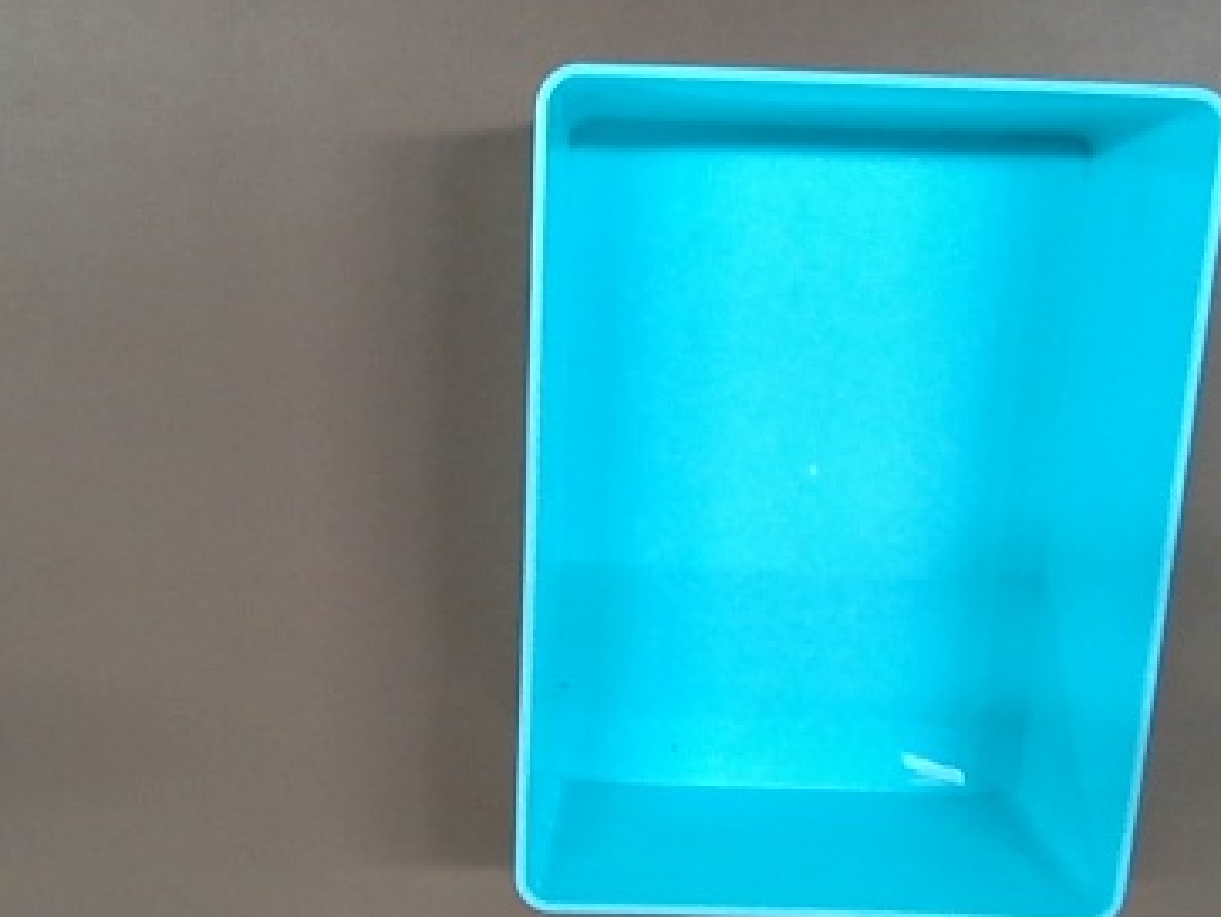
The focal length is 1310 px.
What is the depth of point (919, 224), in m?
0.56
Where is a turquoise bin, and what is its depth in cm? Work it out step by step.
Location: (875, 321)
Endpoints: (532, 486), (1179, 509)
Span in pixels = sqrt((1179 - 532)^2 + (509 - 486)^2) = 647 px
Real span: about 26.6 cm
Distance from the camera = focal length * real span / span in pixels = 1310 * 26.6 / 647 = 53.9 cm
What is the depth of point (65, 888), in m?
0.64
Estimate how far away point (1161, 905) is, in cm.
63.0
